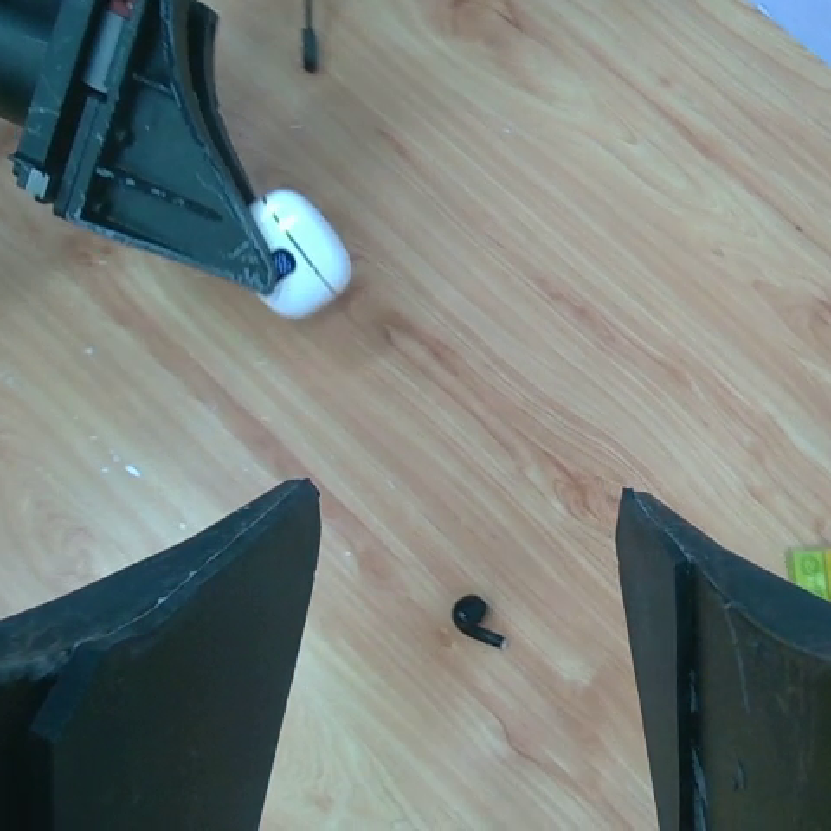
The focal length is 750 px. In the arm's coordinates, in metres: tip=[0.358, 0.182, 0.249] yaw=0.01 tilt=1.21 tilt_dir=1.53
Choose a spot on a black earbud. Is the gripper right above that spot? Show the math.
Black earbud: pixel (468, 613)
Spot straight below the gripper: (424, 597)
Offset right in the picture ≈ 0.022 m
Offset up in the picture ≈ -0.008 m
Picture right, in the arm's axes = (cos(yaw), sin(yaw)) = (cos(0.01), sin(0.01)) = (1.000, 0.010)
Picture up, in the arm's axes = (-sin(yaw), cos(yaw)) = (-0.010, 1.000)
Move = offset right × picture right + offset up × picture up = 0.022 × (1.000, 0.010) + (-0.008) × (-0.010, 1.000) = (0.022, -0.008) m
New position = tip + move = (0.358, 0.182) + (0.022, -0.008) = (0.380, 0.174) m
Distance to move = √(0.022² + (-0.008)²) = 0.023 m
Lined up (within 0.02 m)? 0.023 ≥ 0.02, so no
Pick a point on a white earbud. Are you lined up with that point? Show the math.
White earbud: pixel (310, 258)
Spot straight below the gripper: (424, 597)
Offset right in the picture ≈ -0.058 m
Offset up in the picture ≈ 0.139 m
Picture right, in the arm's axes = (cos(yaw), sin(yaw)) = (cos(0.01), sin(0.01)) = (1.000, 0.010)
Picture up, in the arm's axes = (-sin(yaw), cos(yaw)) = (-0.010, 1.000)
Move = offset right × picture right + offset up × picture up = -0.058 × (1.000, 0.010) + 0.139 × (-0.010, 1.000) = (-0.059, 0.138) m
New position = tip + move = (0.358, 0.182) + (-0.059, 0.138) = (0.299, 0.320) m
Distance to move = √((-0.059)² + 0.138²) = 0.150 m
Lined up (within 0.02 m)? 0.150 ≥ 0.02, so no
